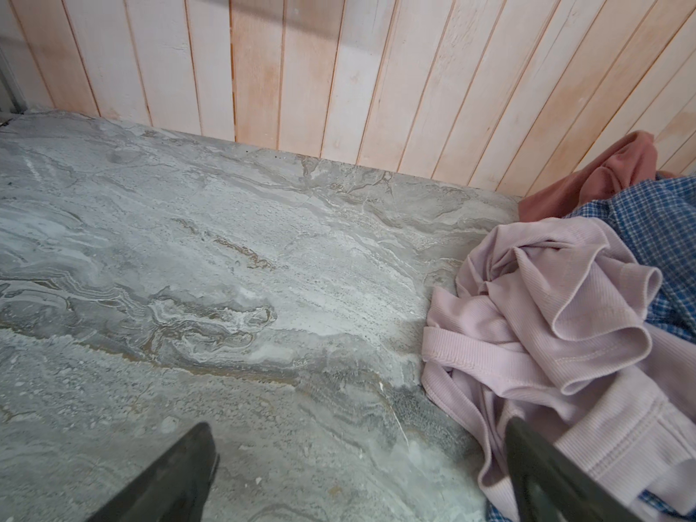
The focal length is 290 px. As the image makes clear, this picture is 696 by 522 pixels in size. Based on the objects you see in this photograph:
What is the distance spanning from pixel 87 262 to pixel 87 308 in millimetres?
50

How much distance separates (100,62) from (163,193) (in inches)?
8.50

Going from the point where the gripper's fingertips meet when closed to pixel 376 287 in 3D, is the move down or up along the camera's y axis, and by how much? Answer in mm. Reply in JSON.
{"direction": "up", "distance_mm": 25}

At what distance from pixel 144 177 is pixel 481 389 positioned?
0.421 meters

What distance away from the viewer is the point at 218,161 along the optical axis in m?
0.415

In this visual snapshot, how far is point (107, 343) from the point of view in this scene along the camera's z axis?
22.9cm

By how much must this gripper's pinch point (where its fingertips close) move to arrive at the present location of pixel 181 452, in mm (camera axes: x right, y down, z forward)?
(-48, -5, -13)

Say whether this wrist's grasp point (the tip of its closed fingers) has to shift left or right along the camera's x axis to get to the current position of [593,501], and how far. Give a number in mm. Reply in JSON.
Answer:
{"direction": "right", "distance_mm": 49}

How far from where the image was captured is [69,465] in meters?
0.179

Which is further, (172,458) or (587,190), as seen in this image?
(587,190)

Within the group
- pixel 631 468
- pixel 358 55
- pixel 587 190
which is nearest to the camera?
pixel 631 468

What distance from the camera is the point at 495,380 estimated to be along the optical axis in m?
0.213

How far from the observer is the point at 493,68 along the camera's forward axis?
0.444 metres

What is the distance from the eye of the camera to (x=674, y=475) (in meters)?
0.155

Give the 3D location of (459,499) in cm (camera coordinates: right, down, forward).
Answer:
(8.2, 16.3, 20.7)

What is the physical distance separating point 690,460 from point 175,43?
0.608 meters

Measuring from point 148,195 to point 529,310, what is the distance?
0.403 meters

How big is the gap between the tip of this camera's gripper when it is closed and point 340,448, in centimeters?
14.3

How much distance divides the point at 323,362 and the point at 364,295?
86 millimetres

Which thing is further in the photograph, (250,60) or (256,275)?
(250,60)

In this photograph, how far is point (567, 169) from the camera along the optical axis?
56.5 centimetres

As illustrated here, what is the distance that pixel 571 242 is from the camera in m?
0.245

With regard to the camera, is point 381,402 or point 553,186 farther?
point 553,186

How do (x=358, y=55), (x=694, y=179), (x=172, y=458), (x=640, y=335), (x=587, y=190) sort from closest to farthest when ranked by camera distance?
1. (x=172, y=458)
2. (x=640, y=335)
3. (x=694, y=179)
4. (x=587, y=190)
5. (x=358, y=55)

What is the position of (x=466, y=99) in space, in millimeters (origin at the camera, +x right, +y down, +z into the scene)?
(193, -242, 470)

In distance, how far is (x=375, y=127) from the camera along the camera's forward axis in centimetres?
48.8

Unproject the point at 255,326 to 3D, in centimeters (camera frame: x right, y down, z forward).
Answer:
(-8.1, 5.5, 26.4)
